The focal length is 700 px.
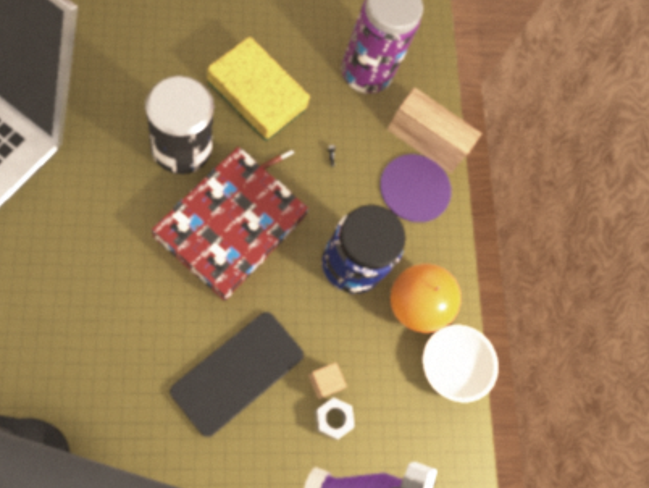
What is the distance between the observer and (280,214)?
827 millimetres

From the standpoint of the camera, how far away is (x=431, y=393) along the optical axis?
82.0 centimetres

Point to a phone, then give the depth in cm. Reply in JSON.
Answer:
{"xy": [236, 374], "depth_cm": 77.8}

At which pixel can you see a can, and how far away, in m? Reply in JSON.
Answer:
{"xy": [180, 123], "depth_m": 0.753}

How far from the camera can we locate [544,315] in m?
1.443

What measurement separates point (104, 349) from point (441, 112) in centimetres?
49.6

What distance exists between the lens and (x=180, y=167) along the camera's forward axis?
82.8 cm

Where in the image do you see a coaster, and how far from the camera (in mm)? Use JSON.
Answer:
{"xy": [415, 188], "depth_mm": 899}

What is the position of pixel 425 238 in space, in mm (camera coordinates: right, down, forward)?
(126, -7, 883)

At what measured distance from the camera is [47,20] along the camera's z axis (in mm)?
696

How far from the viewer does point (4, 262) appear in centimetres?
77.8

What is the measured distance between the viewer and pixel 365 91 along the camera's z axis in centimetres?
92.5

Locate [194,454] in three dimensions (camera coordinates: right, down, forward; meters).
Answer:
(-0.143, 0.232, 0.749)

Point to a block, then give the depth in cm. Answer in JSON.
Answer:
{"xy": [433, 131], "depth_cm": 86.9}

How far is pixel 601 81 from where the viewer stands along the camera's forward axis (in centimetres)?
128.1
